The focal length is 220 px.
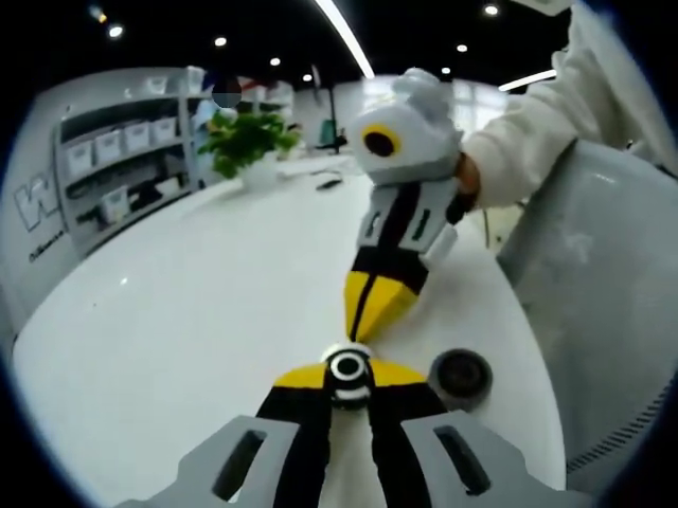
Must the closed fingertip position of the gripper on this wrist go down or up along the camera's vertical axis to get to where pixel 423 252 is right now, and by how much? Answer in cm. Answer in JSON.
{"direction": "up", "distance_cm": 6.3}

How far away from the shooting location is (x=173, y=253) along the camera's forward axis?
33.3 centimetres

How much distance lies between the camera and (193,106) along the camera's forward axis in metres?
1.737

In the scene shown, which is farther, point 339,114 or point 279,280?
point 339,114

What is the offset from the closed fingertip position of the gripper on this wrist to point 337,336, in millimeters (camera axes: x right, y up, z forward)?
(-9, 0, 52)

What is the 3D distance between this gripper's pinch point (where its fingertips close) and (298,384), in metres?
0.041

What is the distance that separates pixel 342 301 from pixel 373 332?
6.2 centimetres

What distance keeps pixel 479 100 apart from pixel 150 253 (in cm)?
574.6

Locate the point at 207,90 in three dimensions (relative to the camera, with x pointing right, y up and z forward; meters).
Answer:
(-2.010, 2.486, 2.134)

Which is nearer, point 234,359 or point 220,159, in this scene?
point 234,359

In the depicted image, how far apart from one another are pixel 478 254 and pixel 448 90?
536.8 centimetres

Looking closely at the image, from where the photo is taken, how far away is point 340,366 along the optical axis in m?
0.127

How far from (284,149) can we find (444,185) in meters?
0.704

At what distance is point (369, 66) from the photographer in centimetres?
328.8

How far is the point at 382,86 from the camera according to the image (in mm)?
3840

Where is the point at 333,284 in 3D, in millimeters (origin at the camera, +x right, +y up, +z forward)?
(-11, -24, 227)

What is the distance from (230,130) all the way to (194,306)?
0.629 m

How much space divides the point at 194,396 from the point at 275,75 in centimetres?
511.0

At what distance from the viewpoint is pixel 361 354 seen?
0.452 ft

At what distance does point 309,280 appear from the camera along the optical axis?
0.234 metres

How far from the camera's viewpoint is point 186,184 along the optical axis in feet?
6.902

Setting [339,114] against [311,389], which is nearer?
[311,389]

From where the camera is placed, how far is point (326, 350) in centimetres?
15.3

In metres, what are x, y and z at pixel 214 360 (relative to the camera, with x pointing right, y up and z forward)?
(-0.103, -0.080, 0.146)

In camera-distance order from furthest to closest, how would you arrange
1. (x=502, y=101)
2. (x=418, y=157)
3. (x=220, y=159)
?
(x=502, y=101)
(x=220, y=159)
(x=418, y=157)

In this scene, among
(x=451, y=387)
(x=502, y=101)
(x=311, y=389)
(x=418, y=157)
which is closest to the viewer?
(x=311, y=389)

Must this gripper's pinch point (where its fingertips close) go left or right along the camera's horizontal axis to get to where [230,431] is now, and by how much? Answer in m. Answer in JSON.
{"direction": "left", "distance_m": 0.038}
